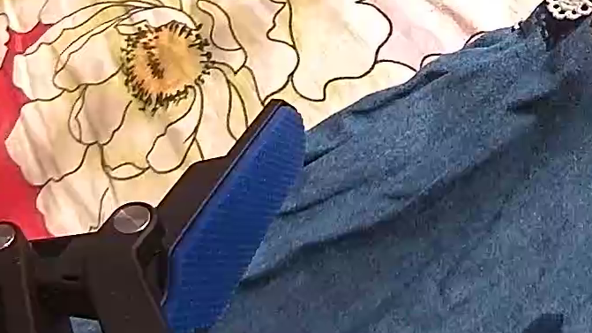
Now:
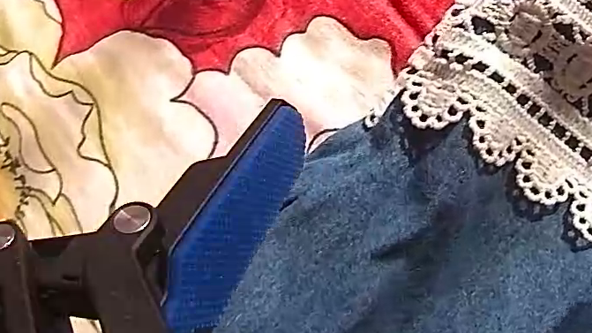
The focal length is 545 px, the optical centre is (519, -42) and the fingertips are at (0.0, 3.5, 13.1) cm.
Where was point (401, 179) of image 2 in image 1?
[539, 59]
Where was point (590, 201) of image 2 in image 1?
out of view
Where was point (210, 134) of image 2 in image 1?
[386, 29]
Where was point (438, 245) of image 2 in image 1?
[561, 109]
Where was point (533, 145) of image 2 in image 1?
out of view
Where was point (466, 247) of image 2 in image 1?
[582, 118]
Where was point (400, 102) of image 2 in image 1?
[544, 3]
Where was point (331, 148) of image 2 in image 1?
[484, 42]
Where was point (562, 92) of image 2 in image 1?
out of view
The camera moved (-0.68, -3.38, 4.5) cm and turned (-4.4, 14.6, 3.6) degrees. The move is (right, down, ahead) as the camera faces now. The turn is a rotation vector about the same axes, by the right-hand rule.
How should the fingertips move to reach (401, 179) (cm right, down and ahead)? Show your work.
In image 1: (539, 59)
Lens distortion: too large to triangulate
Estimated depth: about 12.0 cm
Right of the camera: about -2.8 cm
Down from the camera: about 5.3 cm
From the fingertips = (right, down, depth) - fingertips = (-2.8, 5.3, 12.0) - (0.0, 3.5, 13.1) = (-2.8, 1.8, -1.1) cm
Is that point where the fingertips would close? maybe
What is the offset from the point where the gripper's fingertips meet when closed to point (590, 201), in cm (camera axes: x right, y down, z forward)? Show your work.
In image 1: out of view, so can't triangulate
Estimated depth: about 13.2 cm
Right of the camera: about 1.9 cm
Down from the camera: about 6.4 cm
From the fingertips = (right, down, depth) - fingertips = (1.9, 6.4, 13.2) - (0.0, 3.5, 13.1) = (1.9, 2.9, 0.1) cm
Is that point where the fingertips would close? no
